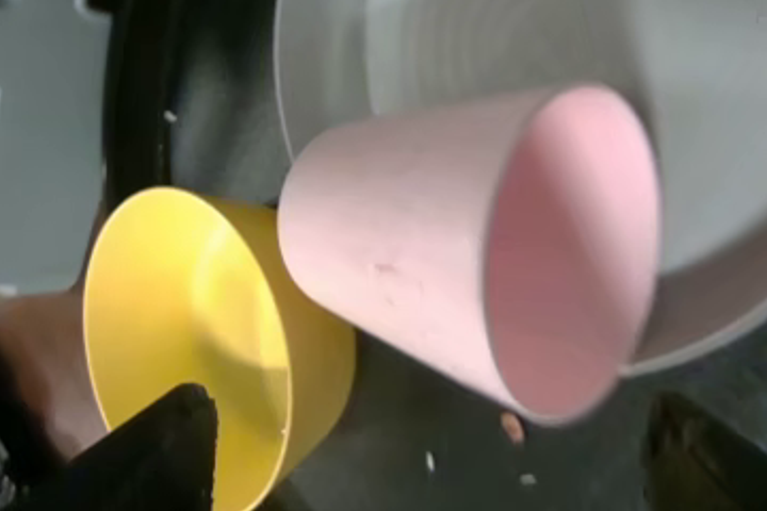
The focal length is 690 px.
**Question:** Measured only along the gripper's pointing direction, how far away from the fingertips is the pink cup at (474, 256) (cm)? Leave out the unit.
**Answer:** 4.4

